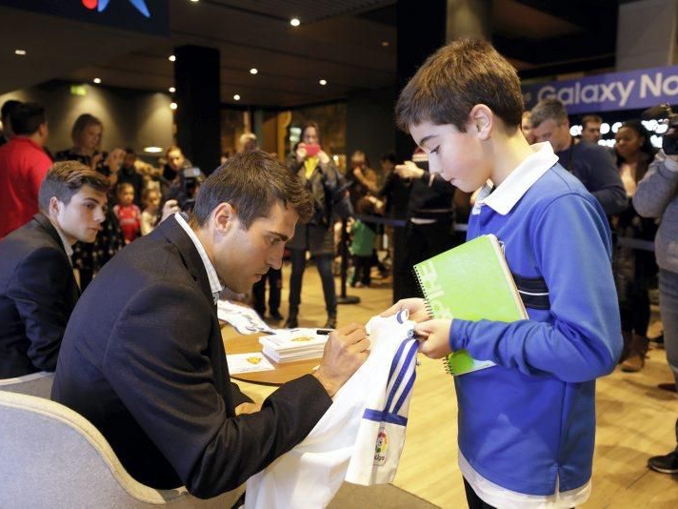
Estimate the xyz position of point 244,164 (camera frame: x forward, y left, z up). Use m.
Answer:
(1.26, 0.22, 0.21)

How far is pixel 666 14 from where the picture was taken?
6.54 m

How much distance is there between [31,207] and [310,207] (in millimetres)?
2888

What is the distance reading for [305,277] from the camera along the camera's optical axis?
761 centimetres

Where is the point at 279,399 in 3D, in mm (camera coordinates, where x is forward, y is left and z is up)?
(1138, 127, -309)

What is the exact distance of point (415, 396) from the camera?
3.43 metres

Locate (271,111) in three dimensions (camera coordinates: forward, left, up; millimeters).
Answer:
(14757, 1858, 3931)

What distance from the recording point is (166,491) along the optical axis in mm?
1089

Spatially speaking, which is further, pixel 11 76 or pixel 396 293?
pixel 11 76

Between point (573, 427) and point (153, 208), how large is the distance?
18.6ft

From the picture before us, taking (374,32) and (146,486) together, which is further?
(374,32)

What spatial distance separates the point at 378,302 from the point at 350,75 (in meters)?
6.24

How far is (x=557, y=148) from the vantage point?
10.8 ft

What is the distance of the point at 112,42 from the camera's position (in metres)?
5.08

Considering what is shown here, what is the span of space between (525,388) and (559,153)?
105 inches

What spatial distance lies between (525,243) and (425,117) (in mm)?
326

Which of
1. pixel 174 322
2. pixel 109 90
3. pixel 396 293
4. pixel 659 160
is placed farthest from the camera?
pixel 109 90

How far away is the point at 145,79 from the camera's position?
10.7 metres

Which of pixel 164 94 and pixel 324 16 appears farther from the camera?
pixel 164 94

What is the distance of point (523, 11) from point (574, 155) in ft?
15.8

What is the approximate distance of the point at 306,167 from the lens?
15.9ft

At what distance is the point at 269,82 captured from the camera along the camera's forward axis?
11.4 meters

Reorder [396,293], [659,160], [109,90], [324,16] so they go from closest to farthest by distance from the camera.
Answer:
[659,160]
[396,293]
[324,16]
[109,90]
